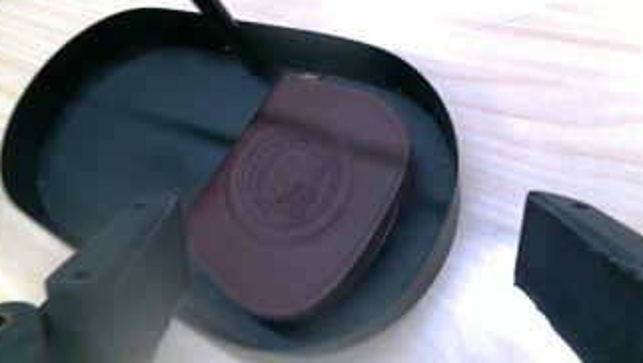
Input: Depth to the spot at pixel (542, 324), please. [m]
Output: 0.165m
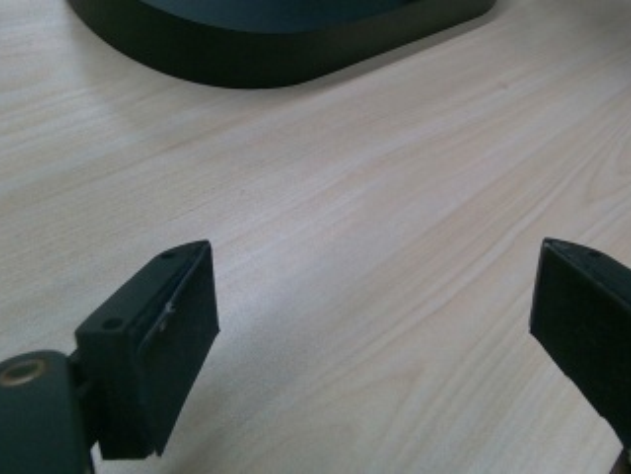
Input: Depth to the spot at pixel (158, 275), please. [m]
Output: 0.081m
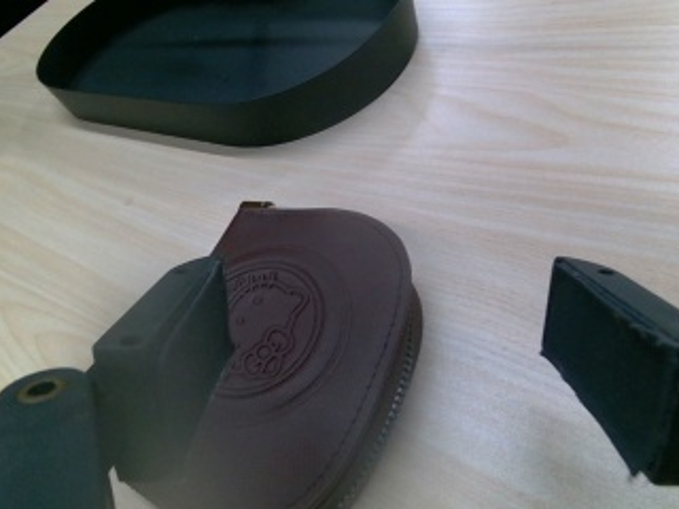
Input: Depth to the spot at pixel (68, 457), please. [m]
Output: 0.051m
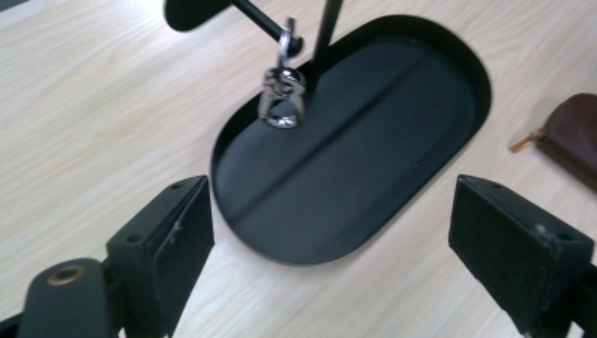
Input: Depth to the spot at pixel (495, 62), please. [m]
Output: 0.364m
